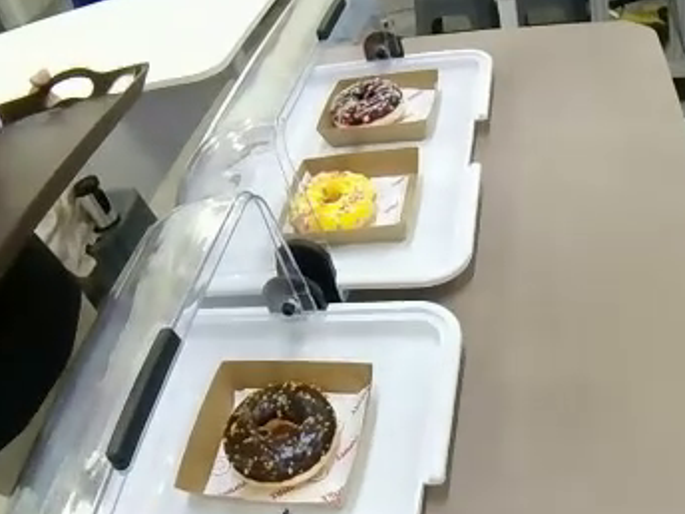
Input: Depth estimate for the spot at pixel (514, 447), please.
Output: 54.0 centimetres.
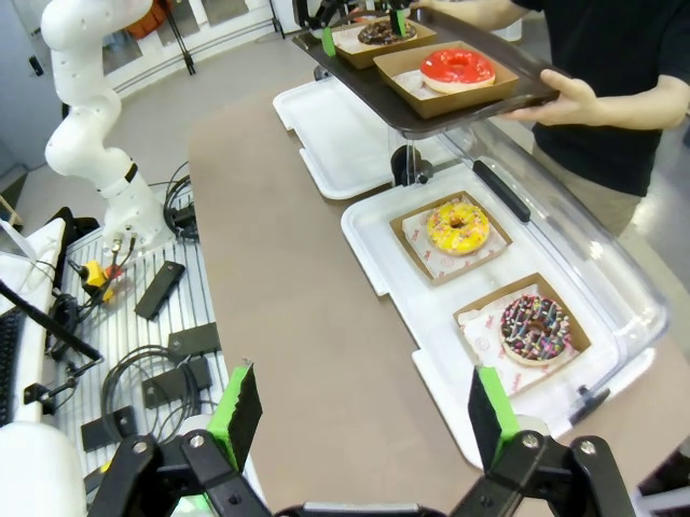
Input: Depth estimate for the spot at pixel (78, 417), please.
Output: 65.3 centimetres.
